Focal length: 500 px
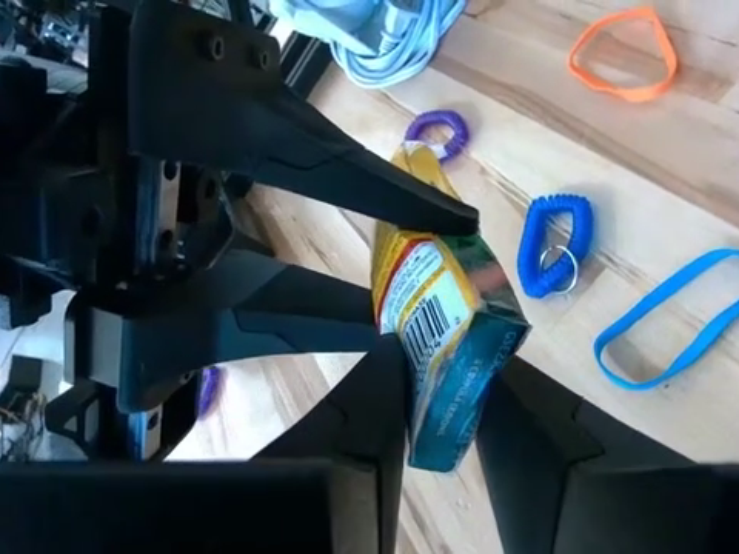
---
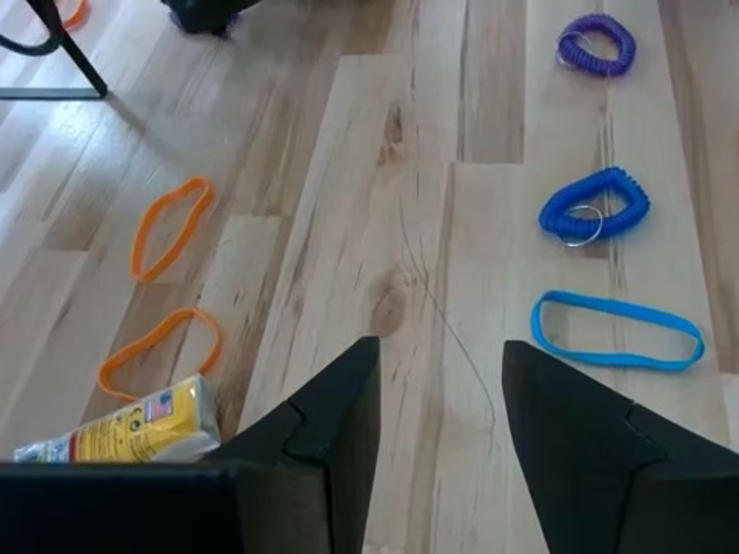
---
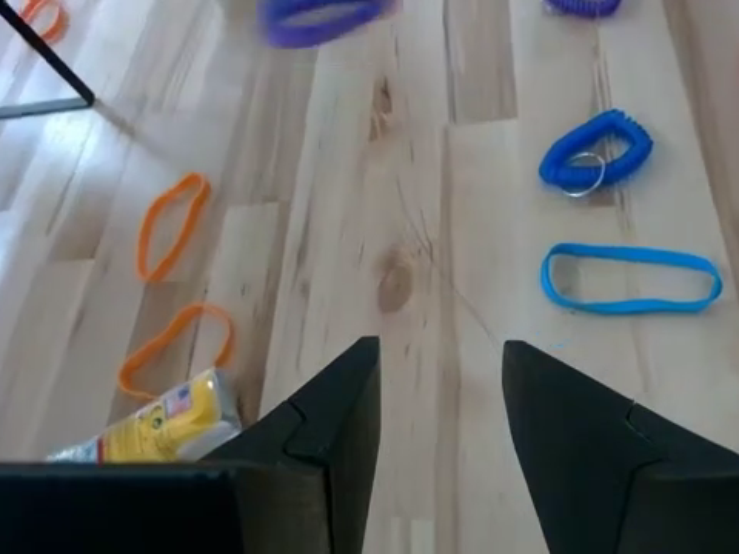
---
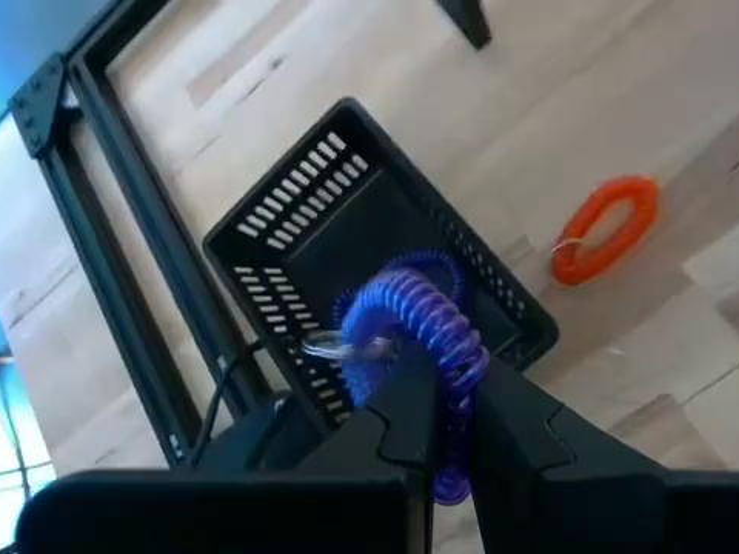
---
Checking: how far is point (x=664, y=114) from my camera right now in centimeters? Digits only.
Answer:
23.9
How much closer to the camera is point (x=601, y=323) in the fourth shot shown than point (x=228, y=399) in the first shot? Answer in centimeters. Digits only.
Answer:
20.3
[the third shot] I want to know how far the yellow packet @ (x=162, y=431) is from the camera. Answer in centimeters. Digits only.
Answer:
23.2
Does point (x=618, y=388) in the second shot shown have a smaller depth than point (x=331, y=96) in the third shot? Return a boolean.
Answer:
true
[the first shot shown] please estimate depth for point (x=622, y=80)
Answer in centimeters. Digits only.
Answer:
26.1
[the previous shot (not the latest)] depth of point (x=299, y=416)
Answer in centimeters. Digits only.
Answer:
7.1
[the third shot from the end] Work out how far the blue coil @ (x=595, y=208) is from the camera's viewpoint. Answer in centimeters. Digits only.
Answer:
26.1
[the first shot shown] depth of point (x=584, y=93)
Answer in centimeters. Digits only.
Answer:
27.6
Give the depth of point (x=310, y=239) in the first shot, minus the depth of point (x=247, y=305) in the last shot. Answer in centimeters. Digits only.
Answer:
17.2
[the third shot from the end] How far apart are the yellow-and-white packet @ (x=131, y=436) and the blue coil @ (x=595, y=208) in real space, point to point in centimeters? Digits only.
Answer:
25.5
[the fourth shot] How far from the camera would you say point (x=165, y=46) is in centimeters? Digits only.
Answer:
37.8
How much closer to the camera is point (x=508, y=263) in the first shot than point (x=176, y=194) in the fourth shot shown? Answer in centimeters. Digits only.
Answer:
8.0
